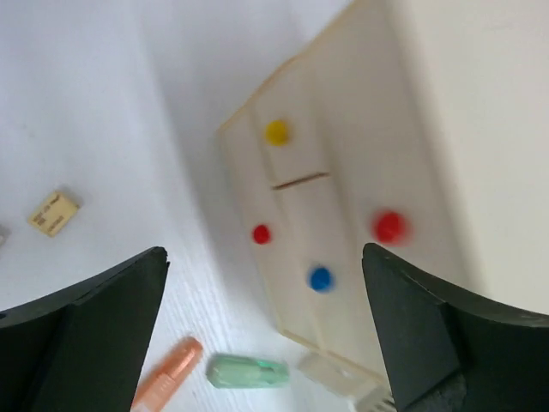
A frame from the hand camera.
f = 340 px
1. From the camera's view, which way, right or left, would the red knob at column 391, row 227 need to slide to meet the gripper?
Left
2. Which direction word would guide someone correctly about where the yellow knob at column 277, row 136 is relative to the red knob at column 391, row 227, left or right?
Left
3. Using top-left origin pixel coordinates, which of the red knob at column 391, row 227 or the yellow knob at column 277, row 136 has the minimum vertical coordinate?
The yellow knob
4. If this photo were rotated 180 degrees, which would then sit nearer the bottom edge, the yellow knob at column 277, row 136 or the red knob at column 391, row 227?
The yellow knob
